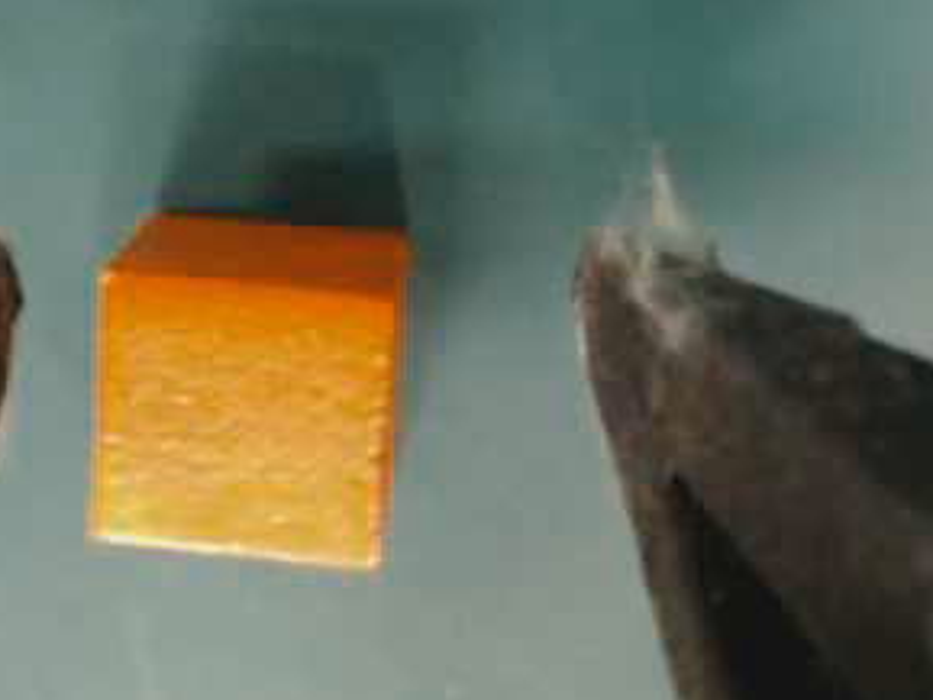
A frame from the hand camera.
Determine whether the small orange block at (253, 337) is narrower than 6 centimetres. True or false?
true
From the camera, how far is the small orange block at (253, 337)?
18 centimetres
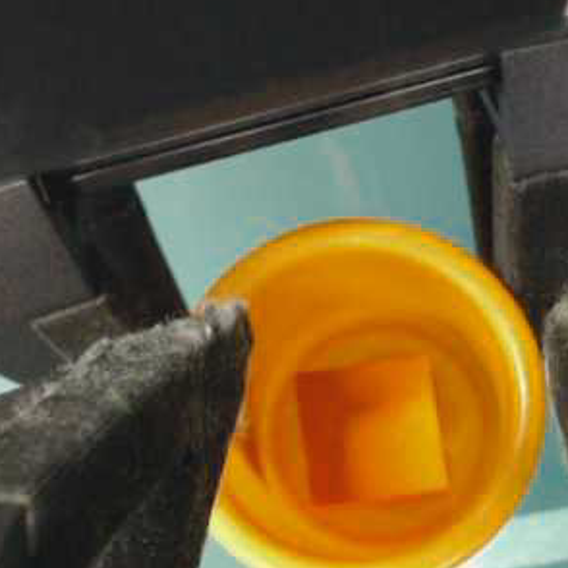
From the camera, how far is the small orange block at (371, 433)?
20 centimetres
